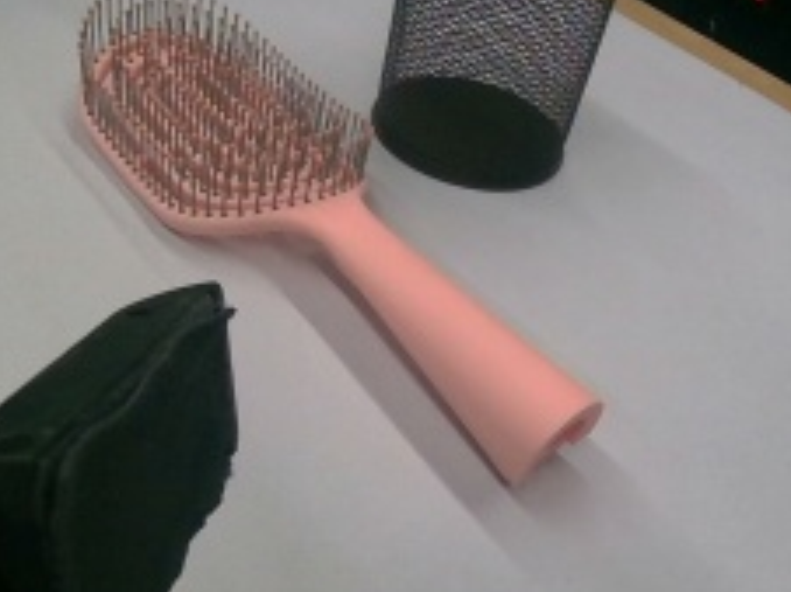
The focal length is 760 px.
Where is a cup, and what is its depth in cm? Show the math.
Location: (498, 12)
Opposite edges: (393, 12), (601, 40)
Span in pixels = sqrt((601 - 393)^2 + (40 - 12)^2) = 210 px
Real span: about 7.7 cm
Distance from the camera = focal length * real span / span in pixels = 760 * 7.7 / 210 = 27.9 cm
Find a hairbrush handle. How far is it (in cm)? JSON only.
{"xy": [456, 327], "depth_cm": 19.8}
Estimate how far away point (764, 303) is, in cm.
28.4
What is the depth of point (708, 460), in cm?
21.7
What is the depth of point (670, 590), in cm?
18.2
